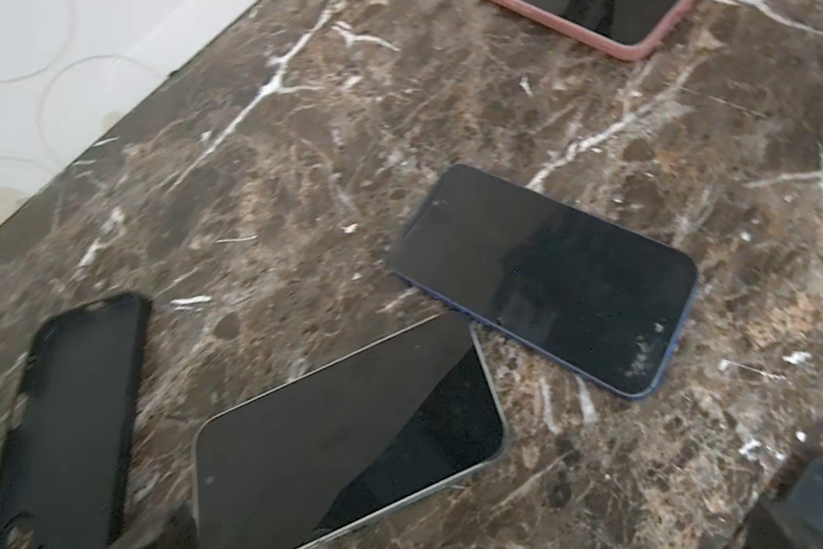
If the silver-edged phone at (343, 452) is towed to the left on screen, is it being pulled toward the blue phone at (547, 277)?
No.
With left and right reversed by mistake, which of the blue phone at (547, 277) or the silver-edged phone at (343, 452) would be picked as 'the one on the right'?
The silver-edged phone.
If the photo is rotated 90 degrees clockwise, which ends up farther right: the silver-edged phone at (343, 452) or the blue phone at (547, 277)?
The blue phone.
